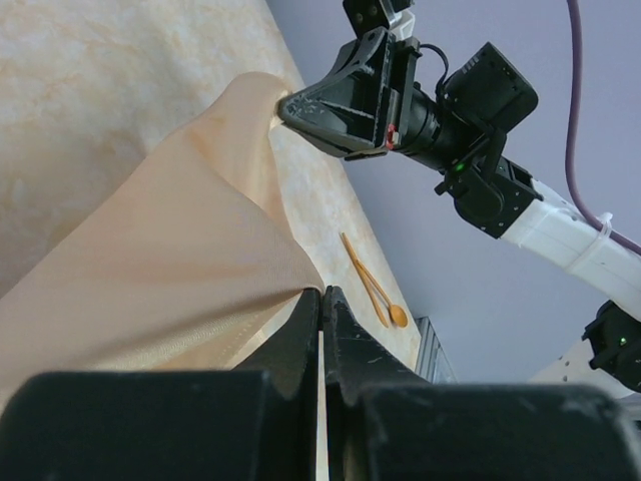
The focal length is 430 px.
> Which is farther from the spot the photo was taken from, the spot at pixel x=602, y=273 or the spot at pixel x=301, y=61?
The spot at pixel x=301, y=61 is the farther one.
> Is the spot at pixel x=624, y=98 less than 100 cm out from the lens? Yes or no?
Yes.
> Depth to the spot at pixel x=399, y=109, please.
About 35 cm from the camera.
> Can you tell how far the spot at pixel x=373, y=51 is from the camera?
Somewhere near 34 cm.
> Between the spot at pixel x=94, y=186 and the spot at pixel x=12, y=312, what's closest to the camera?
The spot at pixel x=12, y=312 is closest.
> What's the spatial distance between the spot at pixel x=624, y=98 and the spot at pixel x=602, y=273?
Straight line: 37 cm.
